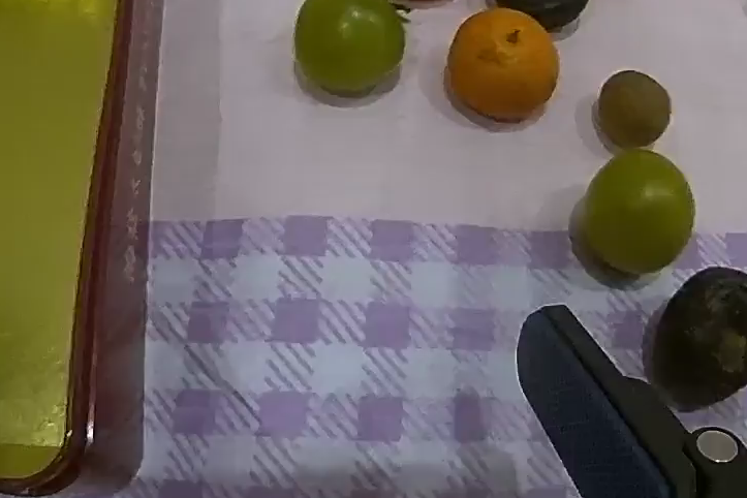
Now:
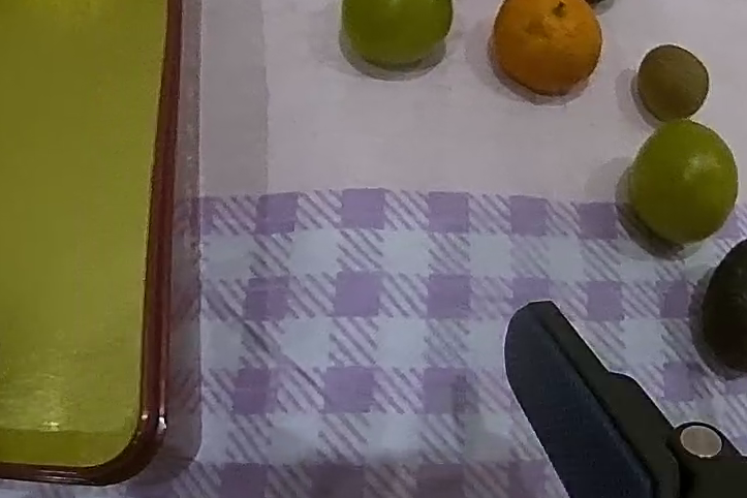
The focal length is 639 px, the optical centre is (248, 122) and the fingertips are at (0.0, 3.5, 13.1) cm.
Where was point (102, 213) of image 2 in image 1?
[60, 234]
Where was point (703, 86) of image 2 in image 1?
[664, 112]
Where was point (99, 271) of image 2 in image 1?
[55, 290]
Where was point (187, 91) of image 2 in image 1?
[133, 117]
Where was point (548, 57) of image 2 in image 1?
[501, 84]
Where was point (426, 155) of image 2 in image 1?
[375, 183]
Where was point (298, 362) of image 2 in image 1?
[235, 385]
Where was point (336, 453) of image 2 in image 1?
[268, 475]
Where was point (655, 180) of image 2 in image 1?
[606, 210]
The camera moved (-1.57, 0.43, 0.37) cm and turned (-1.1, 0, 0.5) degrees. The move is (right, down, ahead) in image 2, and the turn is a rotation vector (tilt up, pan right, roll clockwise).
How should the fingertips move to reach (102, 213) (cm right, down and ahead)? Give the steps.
In image 1: (60, 234)
Lens distortion: too large to triangulate
Estimated depth ≈ 19.1 cm
Right of the camera ≈ -4.5 cm
Down from the camera ≈ 2.8 cm
From the fingertips = (right, down, depth) - fingertips = (-4.5, 2.8, 19.1) - (0.0, 3.5, 13.1) = (-4.5, -0.7, 6.0) cm
Between the fingers? no
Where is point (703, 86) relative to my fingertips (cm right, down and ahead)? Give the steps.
In image 1: (664, 112)
Lens distortion: too large to triangulate
Estimated depth ≈ 17.7 cm
Right of the camera ≈ 15.4 cm
Down from the camera ≈ -1.2 cm
From the fingertips = (right, down, depth) - fingertips = (15.4, -1.2, 17.7) - (0.0, 3.5, 13.1) = (15.4, -4.7, 4.6) cm
Between the fingers? no
